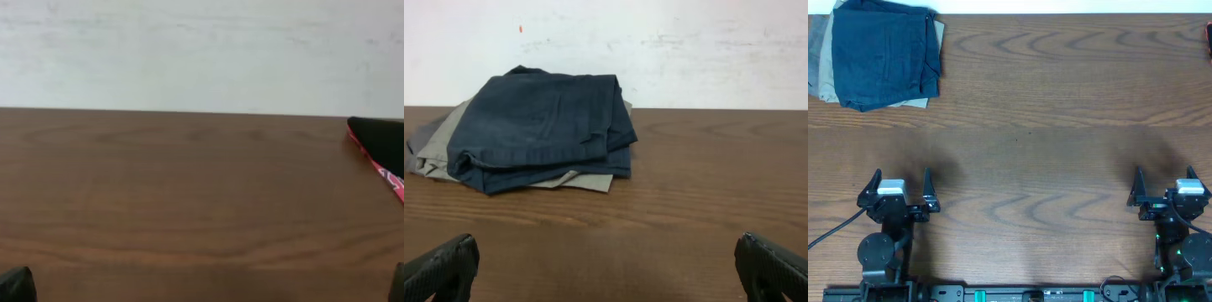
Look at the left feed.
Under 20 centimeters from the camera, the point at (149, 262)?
no

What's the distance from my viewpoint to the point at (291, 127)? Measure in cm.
Along the camera's viewing axis, the point at (291, 127) is 58.1 centimeters out.

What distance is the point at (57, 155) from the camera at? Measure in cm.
In this image, the depth of the point at (57, 155) is roughly 48.2 centimeters.

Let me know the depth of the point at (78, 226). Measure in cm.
From where the picture was taken, the point at (78, 226) is about 36.1 centimeters away.

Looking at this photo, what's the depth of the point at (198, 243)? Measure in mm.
The range from the camera to the point at (198, 243) is 345 millimeters.

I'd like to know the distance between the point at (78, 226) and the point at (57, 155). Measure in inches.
Straight-line distance, the point at (78, 226) to the point at (57, 155): 6.1 inches.

